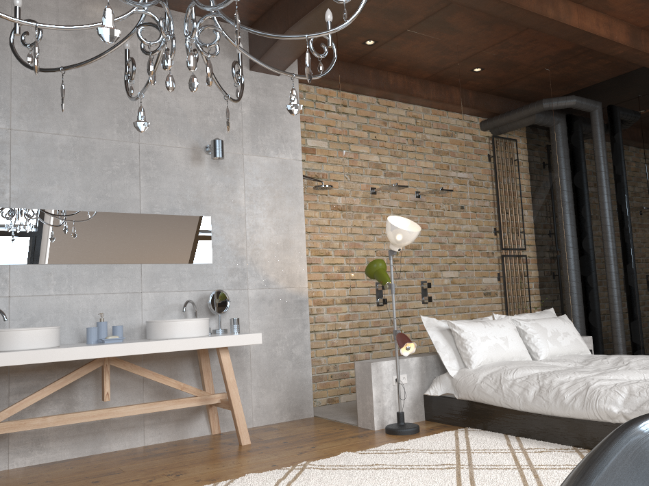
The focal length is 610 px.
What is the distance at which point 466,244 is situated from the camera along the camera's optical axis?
18.2 feet

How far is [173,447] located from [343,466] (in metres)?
1.42

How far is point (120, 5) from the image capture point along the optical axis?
466 cm

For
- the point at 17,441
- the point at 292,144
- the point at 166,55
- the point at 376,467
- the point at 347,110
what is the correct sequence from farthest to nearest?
the point at 292,144, the point at 347,110, the point at 17,441, the point at 376,467, the point at 166,55

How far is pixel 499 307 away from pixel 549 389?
73.9 inches

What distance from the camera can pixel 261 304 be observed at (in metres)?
5.03

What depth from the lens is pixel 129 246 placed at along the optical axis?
4.49m

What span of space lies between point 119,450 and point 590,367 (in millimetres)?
3370

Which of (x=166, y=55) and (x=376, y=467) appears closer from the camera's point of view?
(x=166, y=55)

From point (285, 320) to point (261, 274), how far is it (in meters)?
0.45

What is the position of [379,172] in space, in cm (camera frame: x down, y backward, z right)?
(-59, -507, 46)

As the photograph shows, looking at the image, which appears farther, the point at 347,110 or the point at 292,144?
the point at 292,144

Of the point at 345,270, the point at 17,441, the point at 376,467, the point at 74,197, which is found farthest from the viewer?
the point at 345,270

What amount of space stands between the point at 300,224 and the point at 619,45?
3.30m

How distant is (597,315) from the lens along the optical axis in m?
7.02

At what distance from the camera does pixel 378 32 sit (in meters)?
5.25

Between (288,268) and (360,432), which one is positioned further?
(288,268)

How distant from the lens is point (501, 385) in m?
4.17

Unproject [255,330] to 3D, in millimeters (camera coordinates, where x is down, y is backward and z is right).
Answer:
(714, -4979, -565)

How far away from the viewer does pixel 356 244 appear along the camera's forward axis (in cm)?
485

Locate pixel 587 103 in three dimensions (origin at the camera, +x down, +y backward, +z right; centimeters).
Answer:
(-155, -668, 291)

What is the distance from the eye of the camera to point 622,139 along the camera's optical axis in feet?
22.3

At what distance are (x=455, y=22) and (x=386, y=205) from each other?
1774 millimetres
